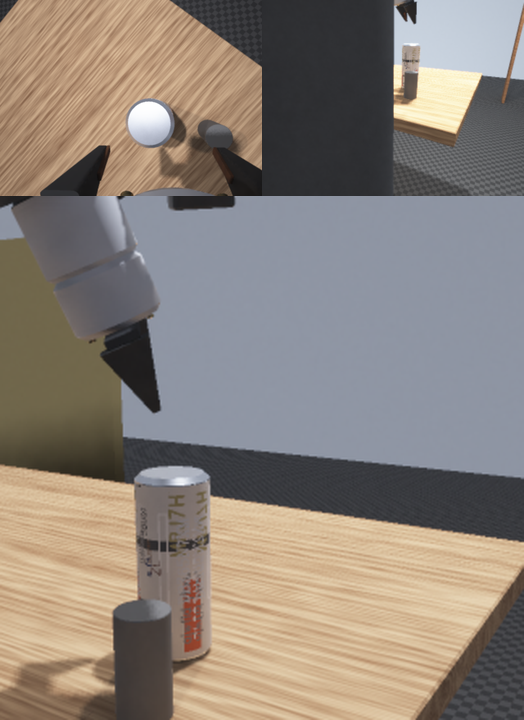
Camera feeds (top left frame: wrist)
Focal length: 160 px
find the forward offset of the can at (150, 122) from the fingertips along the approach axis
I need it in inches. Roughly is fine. 2 in
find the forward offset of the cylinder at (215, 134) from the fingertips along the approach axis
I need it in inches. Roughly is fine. 4 in
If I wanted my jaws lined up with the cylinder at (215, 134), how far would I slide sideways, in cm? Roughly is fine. Right 8 cm
